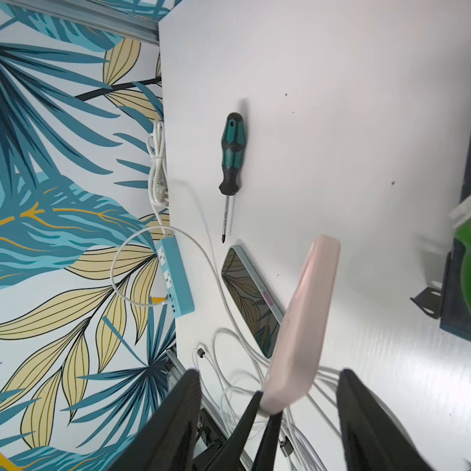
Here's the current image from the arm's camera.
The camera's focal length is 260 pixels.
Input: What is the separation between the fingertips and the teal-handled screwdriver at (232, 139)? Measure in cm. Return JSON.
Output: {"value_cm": 29.2}
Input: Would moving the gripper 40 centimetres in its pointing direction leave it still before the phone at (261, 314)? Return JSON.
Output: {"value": false}
